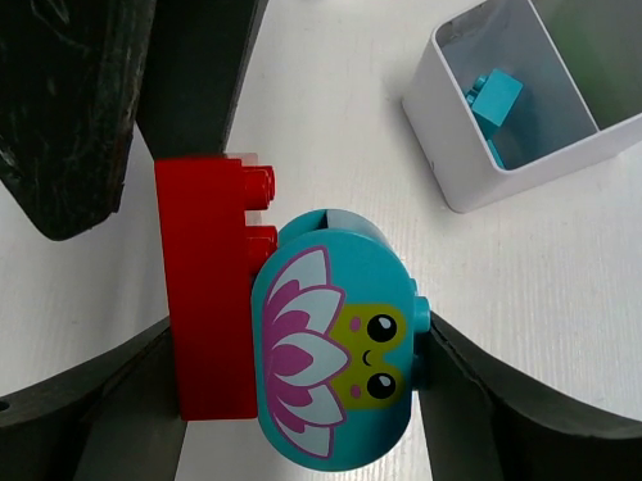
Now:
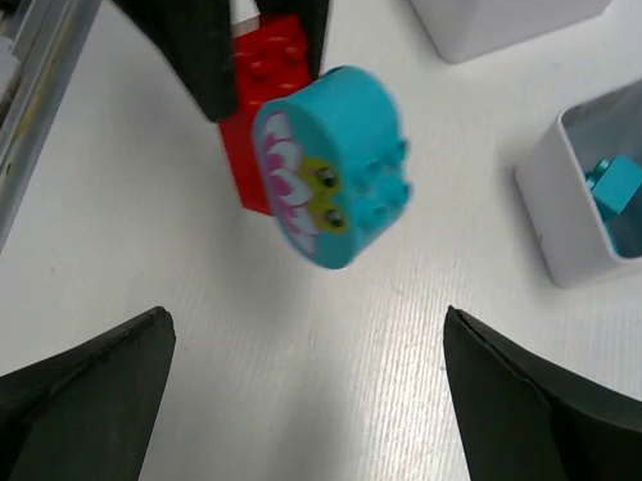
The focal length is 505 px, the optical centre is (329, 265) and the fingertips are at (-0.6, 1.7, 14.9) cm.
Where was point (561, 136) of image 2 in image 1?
[438, 55]
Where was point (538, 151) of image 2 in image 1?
[419, 75]
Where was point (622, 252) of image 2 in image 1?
[506, 164]
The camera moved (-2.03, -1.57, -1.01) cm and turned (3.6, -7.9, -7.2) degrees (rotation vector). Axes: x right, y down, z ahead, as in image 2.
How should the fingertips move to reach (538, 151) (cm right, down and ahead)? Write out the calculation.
Same point in image 1: (419, 75)
Lens distortion: small
Without the rotation = (419, 75) rotated by (-3.6, 7.9, 7.2) degrees = (512, 121)
Parallax in y = 121 - 151 = -30 px
Pixels from centre = 121 - 265 = -144 px
Depth = (focal length * move down - pixels from centre * move ahead) / parallax = (505 * (-1.57) - (-144) * (-1.01)) / (-30) = (-792.85 - 145.44) / (-30) = -938.29 / (-30) = 31.3 cm
Right of the camera: about 13.1 cm
Down from the camera: about -7.1 cm
From the fingertips = (right, down, depth) - fingertips = (13.1, -7.1, 31.3) - (-0.6, 1.7, 14.9) = (13.7, -8.8, 16.4) cm
Between the fingers? no
